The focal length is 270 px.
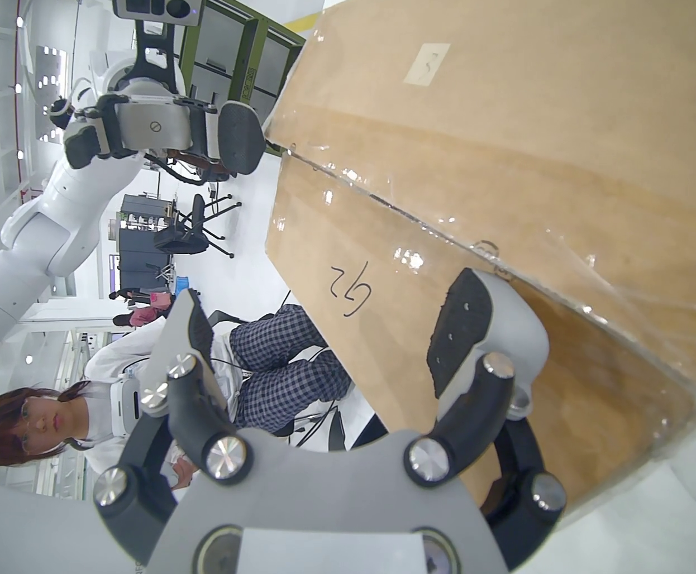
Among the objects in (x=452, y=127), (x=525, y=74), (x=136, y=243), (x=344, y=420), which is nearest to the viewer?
(x=525, y=74)

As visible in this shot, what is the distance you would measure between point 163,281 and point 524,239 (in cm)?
542.4

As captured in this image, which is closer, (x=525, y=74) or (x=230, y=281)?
(x=525, y=74)

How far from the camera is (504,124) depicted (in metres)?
0.107

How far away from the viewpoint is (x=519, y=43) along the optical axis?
103 mm

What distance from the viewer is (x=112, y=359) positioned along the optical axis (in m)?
0.774

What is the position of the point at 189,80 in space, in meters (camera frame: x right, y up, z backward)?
(-0.825, 1.069, -1.239)

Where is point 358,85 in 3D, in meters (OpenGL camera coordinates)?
(0.007, 0.143, -0.179)

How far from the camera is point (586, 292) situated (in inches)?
3.34

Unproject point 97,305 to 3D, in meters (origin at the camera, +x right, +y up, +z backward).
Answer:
(-5.159, -0.400, -5.049)

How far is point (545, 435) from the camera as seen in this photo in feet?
0.311

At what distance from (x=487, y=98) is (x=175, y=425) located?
0.546 ft

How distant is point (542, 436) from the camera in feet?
0.312

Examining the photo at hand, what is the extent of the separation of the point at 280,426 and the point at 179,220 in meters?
2.635

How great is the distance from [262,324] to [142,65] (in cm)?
78.6

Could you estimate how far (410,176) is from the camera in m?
0.142

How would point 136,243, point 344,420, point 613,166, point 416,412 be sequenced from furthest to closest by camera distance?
point 136,243, point 344,420, point 416,412, point 613,166

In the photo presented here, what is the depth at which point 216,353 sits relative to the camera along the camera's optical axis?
2.982ft

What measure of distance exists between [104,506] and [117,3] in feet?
0.988

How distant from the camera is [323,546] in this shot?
0.155ft

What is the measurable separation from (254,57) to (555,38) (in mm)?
1632

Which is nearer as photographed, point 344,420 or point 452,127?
point 452,127

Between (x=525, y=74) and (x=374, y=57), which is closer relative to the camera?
(x=525, y=74)
